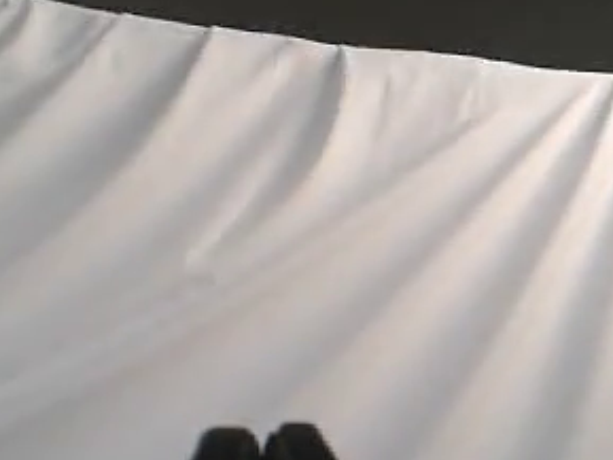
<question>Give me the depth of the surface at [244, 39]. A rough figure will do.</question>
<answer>0.70 metres</answer>
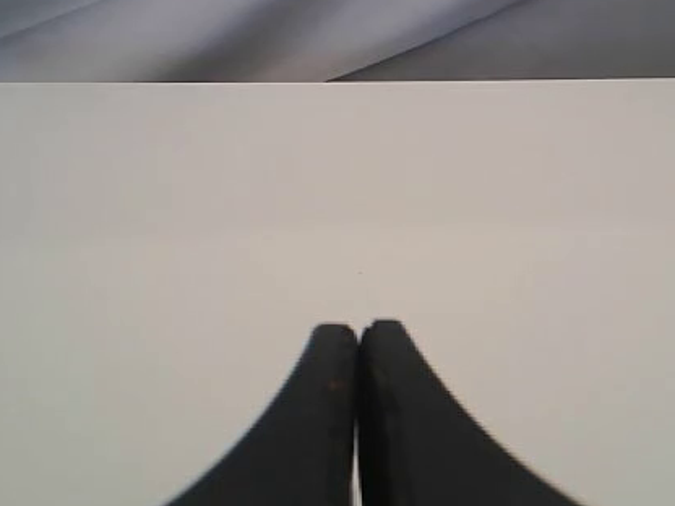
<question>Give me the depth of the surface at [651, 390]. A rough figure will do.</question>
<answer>0.37 metres</answer>
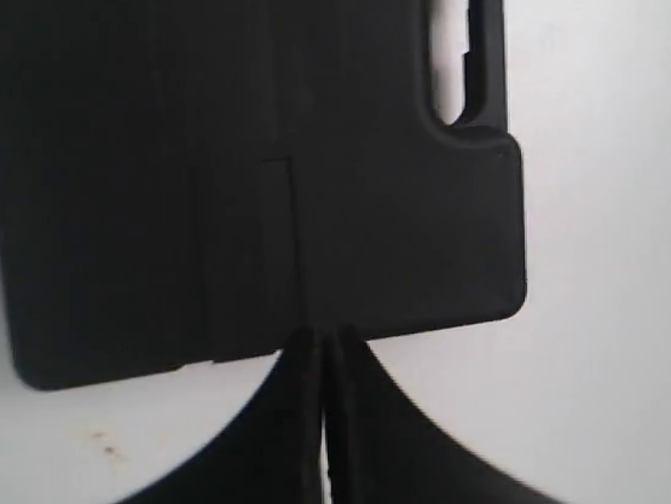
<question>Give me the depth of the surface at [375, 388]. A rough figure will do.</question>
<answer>0.09 metres</answer>
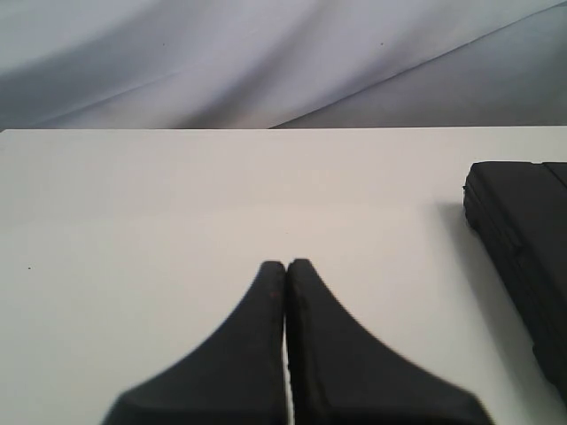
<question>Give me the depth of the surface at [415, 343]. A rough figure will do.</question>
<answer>0.33 metres</answer>
